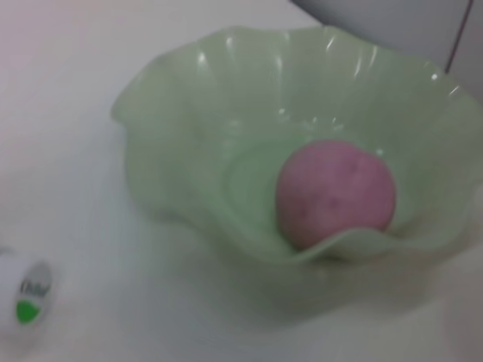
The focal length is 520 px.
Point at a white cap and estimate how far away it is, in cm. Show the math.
Location: (14, 289)
Endpoints: (5, 331), (22, 255)
Span in the image = √((22 - 5)² + (331 - 255)²) = 78 px
Real span ≈ 3.2 cm
Depth = focal length × real span / span in the image = 520 × 3.2 / 78 = 21.3 cm
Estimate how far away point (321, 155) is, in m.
0.272
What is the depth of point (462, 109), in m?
0.315
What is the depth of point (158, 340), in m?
0.249
